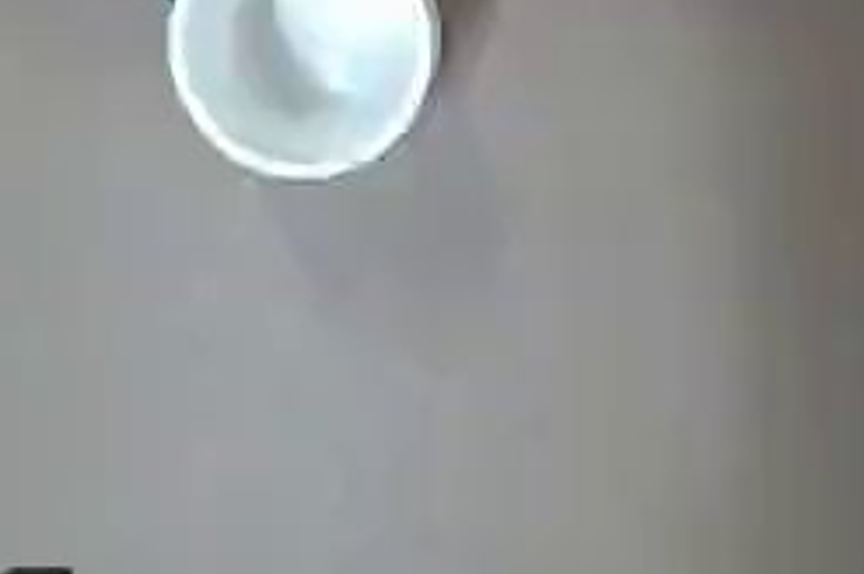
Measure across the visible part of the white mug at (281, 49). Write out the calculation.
Physical span ≈ 10.3 cm
Edge pixels: (173, 70), (438, 21)
Span in pixels = √((438 - 173)² + (70 - 21)²) = 269 px
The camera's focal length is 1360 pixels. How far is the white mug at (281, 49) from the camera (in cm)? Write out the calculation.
Depth = focal length · physical span / span in pixels = 1360 · 10.3 / 269 = 52.1 cm
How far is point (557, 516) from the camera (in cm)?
60.6
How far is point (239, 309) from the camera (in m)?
0.60
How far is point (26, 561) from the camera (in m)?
0.61
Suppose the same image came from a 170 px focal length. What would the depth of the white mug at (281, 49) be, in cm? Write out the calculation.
Depth = focal length · physical span / span in pixels = 170 · 10.3 / 269 = 6.5 cm
